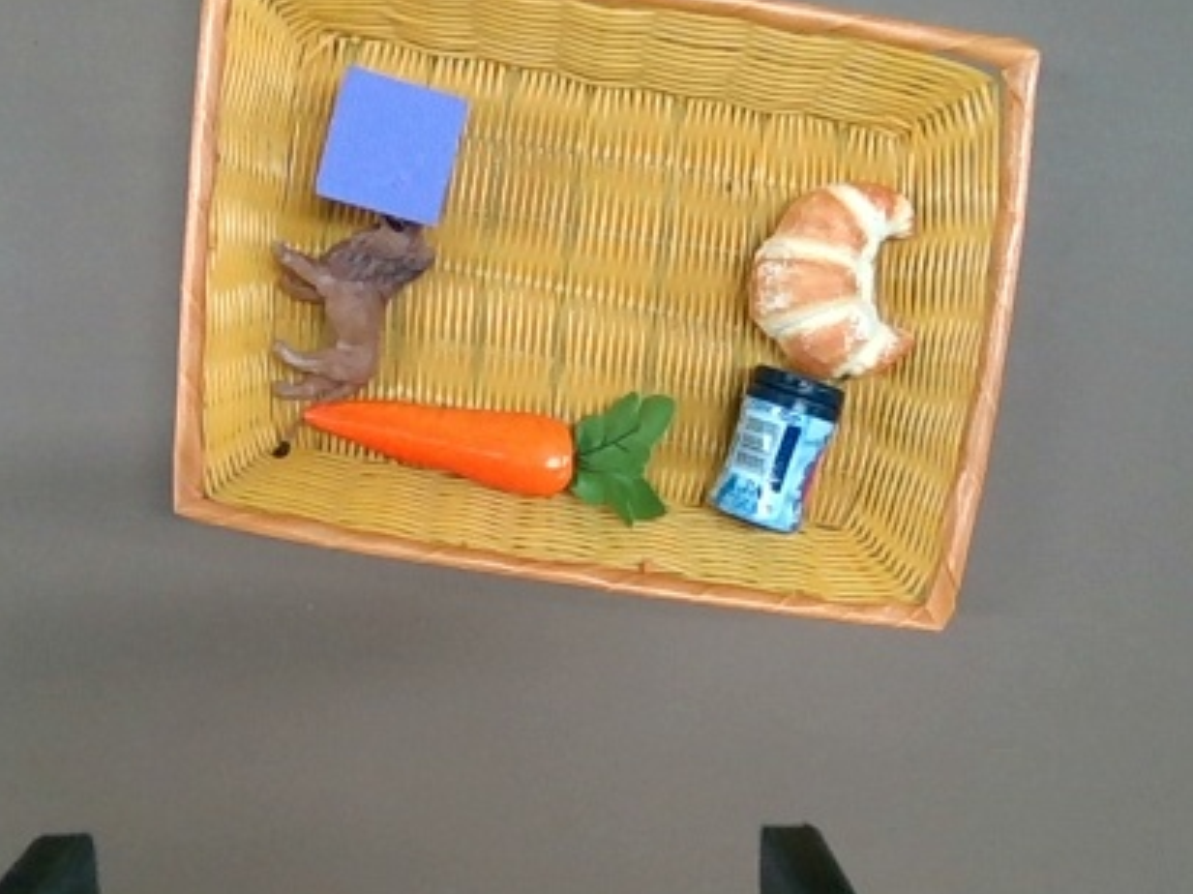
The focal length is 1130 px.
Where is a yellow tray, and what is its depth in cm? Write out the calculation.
Position in the image: (654, 120)
Endpoints: (190, 223), (1006, 338)
Size in the image = √((1006 − 190)² + (338 − 223)²) = 824 px
Physical size ≈ 39.3 cm
Depth = focal length × physical size ÷ size in the image = 1130 × 39.3 ÷ 824 = 53.9 cm
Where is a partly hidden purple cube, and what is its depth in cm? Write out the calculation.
Position in the image: (396, 129)
Endpoints: (373, 211), (408, 86)
Size in the image = √((408 − 373)² + (211 − 86)²) = 130 px
Physical size ≈ 6.0 cm
Depth = focal length × physical size ÷ size in the image = 1130 × 6.0 ÷ 130 = 52.2 cm
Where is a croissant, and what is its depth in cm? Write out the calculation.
Position in the image: (814, 271)
Endpoints: (828, 379), (833, 184)
Size in the image = √((833 − 828)² + (379 − 184)²) = 195 px
Physical size ≈ 9.6 cm
Depth = focal length × physical size ÷ size in the image = 1130 × 9.6 ÷ 195 = 55.6 cm
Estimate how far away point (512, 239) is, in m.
0.59
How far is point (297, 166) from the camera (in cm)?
58.2
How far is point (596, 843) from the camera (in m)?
0.63
